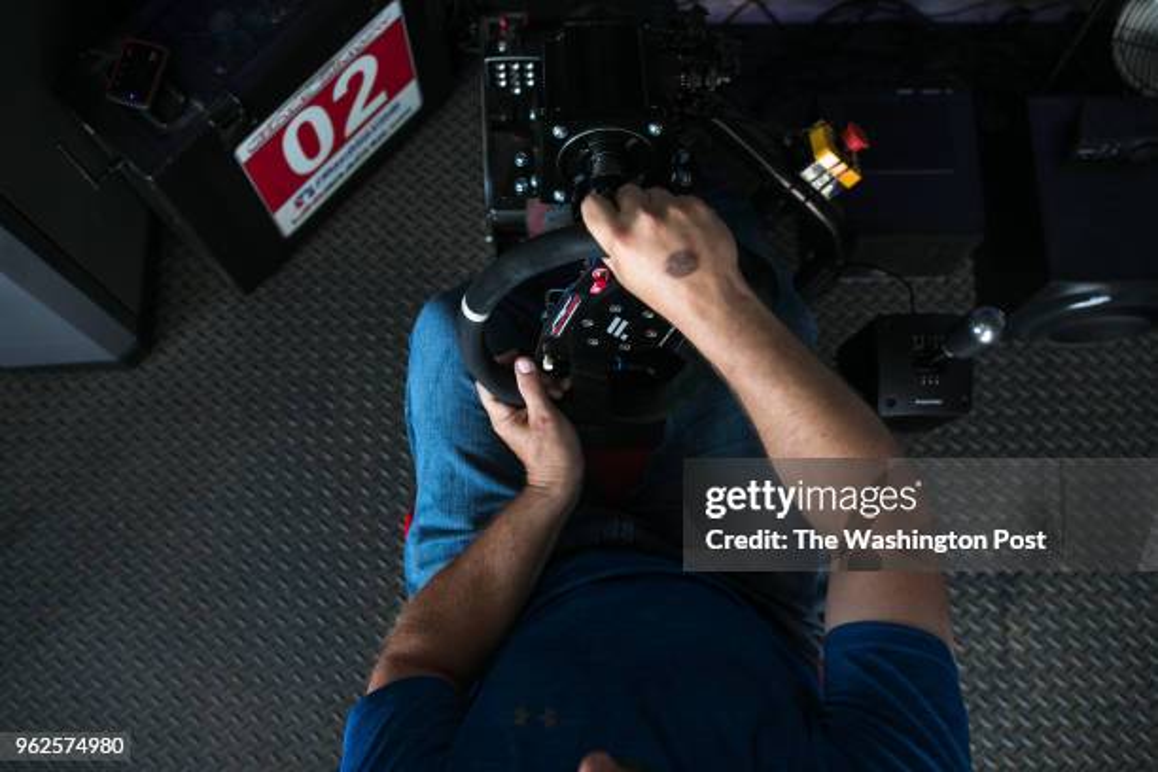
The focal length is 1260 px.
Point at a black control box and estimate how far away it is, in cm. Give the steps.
Position in the image: (909, 369)
Edges: (852, 337), (971, 405)
Span in pixels = √((971 − 852)² + (405 − 337)²) = 137 px
True span ≈ 18.1 cm
Distance = focal length × true span ÷ span in pixels = 1260 × 18.1 ÷ 137 = 166.5 cm
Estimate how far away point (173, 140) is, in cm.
158.3
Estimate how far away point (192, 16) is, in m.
1.643
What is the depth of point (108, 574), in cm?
180.4
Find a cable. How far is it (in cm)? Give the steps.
Position in the image: (888, 275)
Edges: (844, 263), (914, 294)
Span in pixels = √((914 − 844)² + (294 − 263)²) = 77 px
True span ≈ 11.6 cm
Distance = focal length × true span ÷ span in pixels = 1260 × 11.6 ÷ 77 = 189.8 cm
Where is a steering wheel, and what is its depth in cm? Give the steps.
Position in the image: (591, 335)
Edges: (462, 301), (708, 369)
Span in pixels = √((708 − 462)² + (369 − 301)²) = 255 px
True span ≈ 25.9 cm
Distance = focal length × true span ÷ span in pixels = 1260 × 25.9 ÷ 255 = 128.0 cm
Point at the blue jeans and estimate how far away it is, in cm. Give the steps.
Position in the image: (496, 473)
Edges: (417, 470), (814, 341)
Span in pixels = √((814 − 417)² + (470 − 341)²) = 417 px
True span ≈ 47.0 cm
Distance = focal length × true span ÷ span in pixels = 1260 × 47.0 ÷ 417 = 142.0 cm
